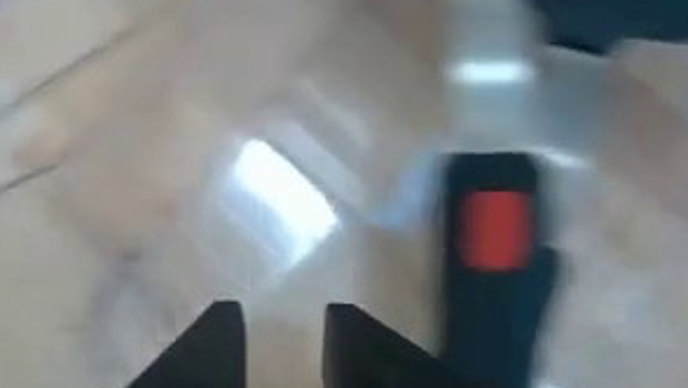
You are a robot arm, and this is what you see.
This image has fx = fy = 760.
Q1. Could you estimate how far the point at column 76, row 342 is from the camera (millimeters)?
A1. 248 millimeters.

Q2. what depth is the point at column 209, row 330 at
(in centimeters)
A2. 9.1 centimeters from the camera.

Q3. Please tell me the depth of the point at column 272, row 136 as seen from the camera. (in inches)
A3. Its depth is about 10.7 inches.

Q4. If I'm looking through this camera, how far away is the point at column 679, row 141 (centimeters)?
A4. 28.9 centimeters.

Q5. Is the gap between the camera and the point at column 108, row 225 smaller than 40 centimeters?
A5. Yes

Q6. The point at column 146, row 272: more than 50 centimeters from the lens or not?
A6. No

